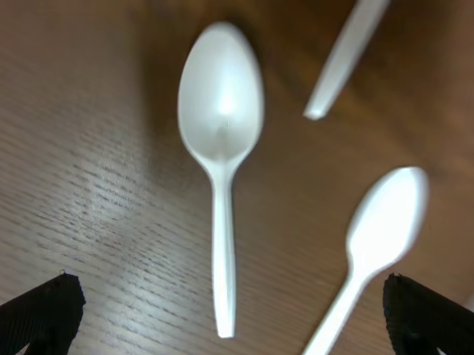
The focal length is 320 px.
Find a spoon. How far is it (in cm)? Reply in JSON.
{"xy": [221, 103], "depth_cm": 14.9}
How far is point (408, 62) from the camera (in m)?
0.161
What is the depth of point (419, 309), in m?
0.076
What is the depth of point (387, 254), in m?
0.190
